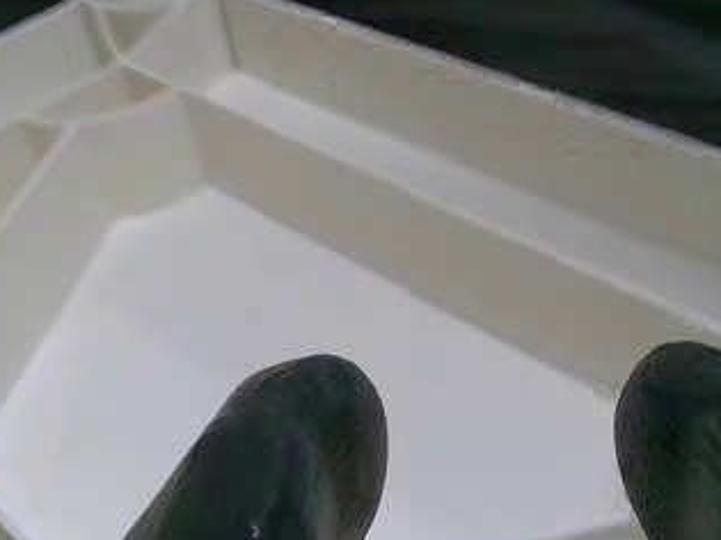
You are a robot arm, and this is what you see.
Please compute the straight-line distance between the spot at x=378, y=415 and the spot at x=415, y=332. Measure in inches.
4.4 in.

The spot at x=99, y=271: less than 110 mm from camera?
No.

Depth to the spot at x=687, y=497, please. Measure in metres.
0.077 m.

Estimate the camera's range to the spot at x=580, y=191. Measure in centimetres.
23.1 cm.

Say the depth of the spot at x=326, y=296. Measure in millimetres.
229 mm.

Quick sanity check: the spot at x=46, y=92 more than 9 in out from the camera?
Yes.

